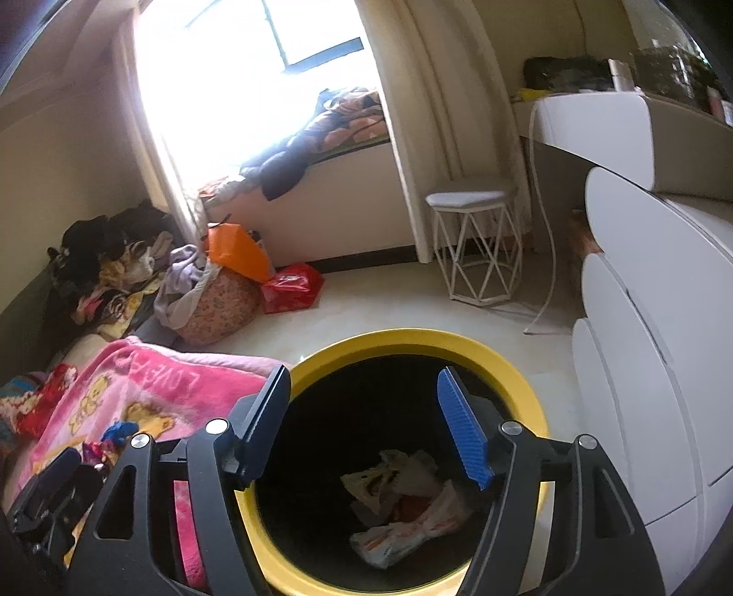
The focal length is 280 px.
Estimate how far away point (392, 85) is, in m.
0.813
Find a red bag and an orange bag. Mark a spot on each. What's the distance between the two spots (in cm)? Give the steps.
Red bag: pixel (296, 286), depth ≈ 146.6 cm
Orange bag: pixel (232, 249), depth ≈ 139.0 cm
Difference across the image ≈ 40.8 cm
Depth difference = 146.6 - 139.0 = 7.6 cm
Straight-line distance = √(difference across the image² + depth difference²) = √(40.8² + 7.6²) = 41.5 cm
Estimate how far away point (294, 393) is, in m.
0.280
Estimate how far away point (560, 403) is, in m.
0.615
